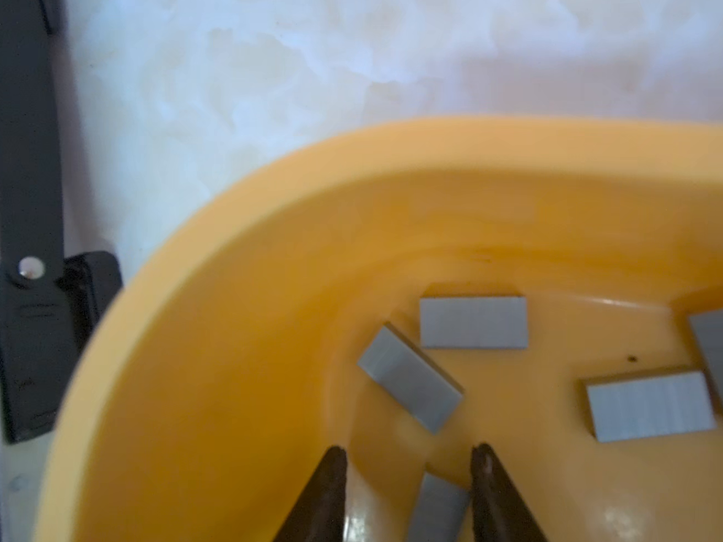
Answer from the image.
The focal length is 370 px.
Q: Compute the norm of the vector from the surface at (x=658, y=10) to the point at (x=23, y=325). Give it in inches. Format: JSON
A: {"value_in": 7.3}
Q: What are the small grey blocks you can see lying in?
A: An orange-yellow container
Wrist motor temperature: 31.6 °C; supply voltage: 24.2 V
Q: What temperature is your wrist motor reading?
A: My wrist motor is reading 31.6 °C.
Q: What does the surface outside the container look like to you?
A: It is a pale, cream-coloured surface with a marbled pattern.
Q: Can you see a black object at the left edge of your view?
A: Yes, there is one
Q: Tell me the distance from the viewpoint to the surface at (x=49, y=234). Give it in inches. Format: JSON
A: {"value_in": 4.7}
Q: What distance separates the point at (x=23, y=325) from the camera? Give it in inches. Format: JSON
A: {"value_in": 4.3}
